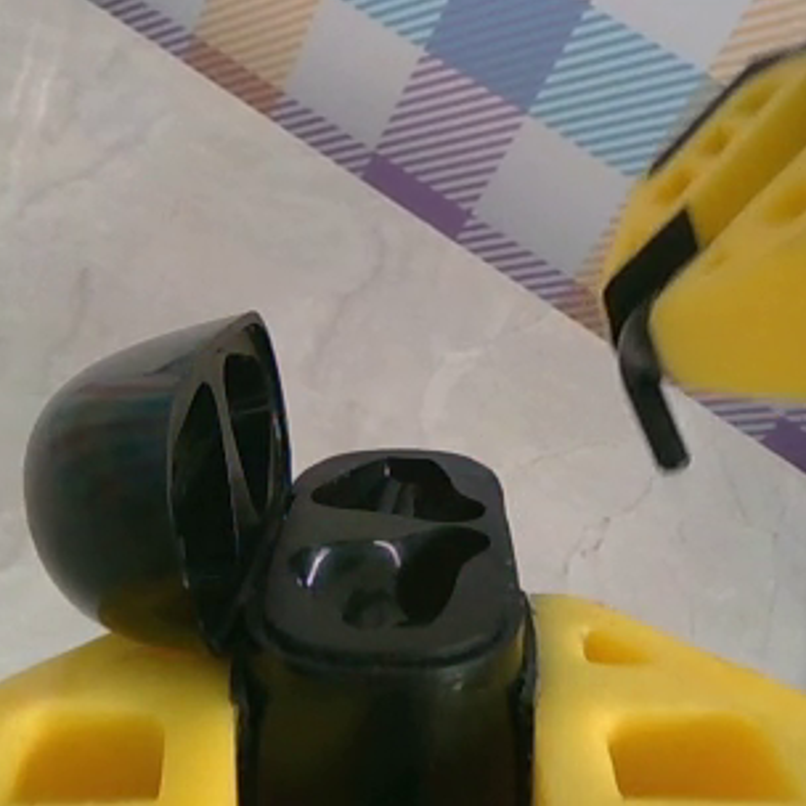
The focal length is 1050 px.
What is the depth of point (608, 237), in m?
0.740
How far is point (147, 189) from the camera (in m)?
0.604
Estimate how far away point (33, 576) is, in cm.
38.0
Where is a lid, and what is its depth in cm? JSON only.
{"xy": [160, 457], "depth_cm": 7.0}
